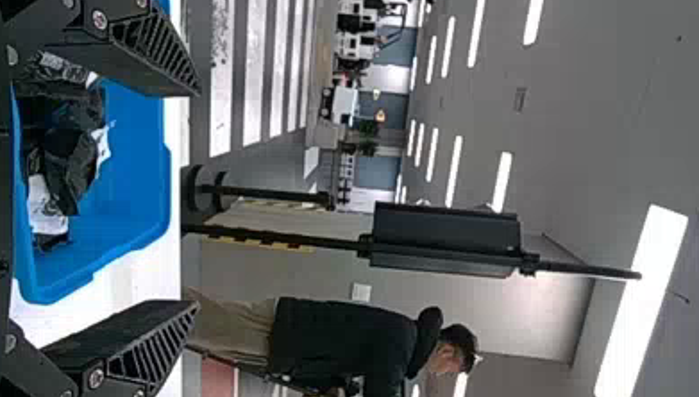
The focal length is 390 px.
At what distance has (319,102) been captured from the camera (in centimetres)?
756.7

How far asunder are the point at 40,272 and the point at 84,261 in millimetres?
45

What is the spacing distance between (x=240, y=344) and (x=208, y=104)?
1.665 meters

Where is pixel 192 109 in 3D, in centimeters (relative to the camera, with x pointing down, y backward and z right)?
(-55.1, -236.8, -97.9)

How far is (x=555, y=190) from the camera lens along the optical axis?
3320mm

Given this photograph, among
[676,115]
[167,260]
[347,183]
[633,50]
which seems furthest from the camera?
[347,183]

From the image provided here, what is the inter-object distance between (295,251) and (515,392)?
249.6 centimetres

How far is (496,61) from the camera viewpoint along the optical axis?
17.370ft

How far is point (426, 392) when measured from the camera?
6889 mm

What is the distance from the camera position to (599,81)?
2.851 meters

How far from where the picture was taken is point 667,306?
1979 mm

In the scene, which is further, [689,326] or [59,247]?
[689,326]

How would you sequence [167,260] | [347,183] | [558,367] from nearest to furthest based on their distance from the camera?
[167,260] → [558,367] → [347,183]

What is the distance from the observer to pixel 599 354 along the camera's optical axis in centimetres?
248.5

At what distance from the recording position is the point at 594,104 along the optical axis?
113.47 inches

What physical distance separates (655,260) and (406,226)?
4.570ft

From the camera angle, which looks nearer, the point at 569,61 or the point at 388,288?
the point at 388,288

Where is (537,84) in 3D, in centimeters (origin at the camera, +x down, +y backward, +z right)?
(-114.6, -393.1, 188.5)

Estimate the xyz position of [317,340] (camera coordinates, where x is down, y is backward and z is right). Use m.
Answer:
(0.588, -1.593, -0.135)

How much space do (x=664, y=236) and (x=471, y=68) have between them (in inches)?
202.44

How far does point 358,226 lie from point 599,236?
5.464ft

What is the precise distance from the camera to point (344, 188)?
30.987ft
